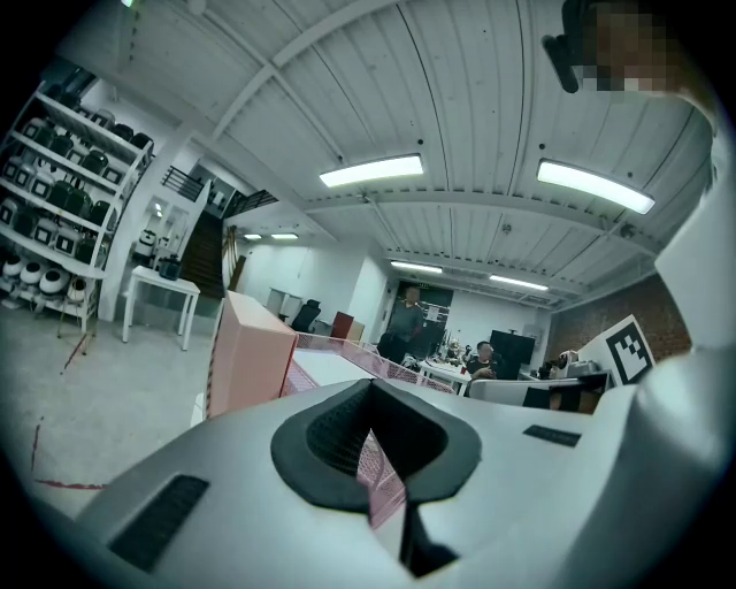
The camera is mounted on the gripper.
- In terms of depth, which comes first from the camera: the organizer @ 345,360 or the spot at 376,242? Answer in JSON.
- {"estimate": "organizer @ 345,360"}
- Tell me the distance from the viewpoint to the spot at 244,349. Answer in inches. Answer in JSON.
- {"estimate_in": 5.5}
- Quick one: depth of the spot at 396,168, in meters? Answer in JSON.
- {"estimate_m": 1.396}
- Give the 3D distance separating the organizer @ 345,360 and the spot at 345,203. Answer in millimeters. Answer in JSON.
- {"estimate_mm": 2783}
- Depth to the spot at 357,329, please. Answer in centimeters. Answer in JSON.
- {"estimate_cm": 368.7}
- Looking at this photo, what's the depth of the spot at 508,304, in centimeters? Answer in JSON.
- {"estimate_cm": 409.0}
